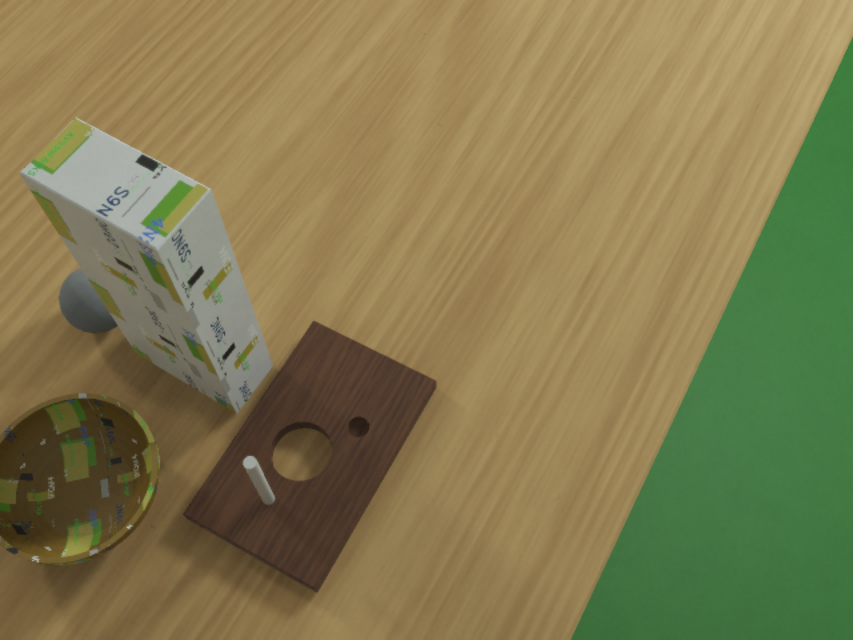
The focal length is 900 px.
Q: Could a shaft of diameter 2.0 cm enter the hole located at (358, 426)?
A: No
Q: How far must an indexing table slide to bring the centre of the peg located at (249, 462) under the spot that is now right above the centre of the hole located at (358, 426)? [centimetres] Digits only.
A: 6.7
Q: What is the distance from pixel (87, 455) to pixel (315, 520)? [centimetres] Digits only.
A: 14.6
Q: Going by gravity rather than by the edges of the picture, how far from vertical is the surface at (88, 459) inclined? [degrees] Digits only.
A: 90
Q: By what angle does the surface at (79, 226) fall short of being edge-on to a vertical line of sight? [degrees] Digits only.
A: 0
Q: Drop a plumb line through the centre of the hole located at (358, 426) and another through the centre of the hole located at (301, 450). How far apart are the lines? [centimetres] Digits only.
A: 3.7
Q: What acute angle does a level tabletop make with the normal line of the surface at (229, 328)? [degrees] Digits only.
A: 0
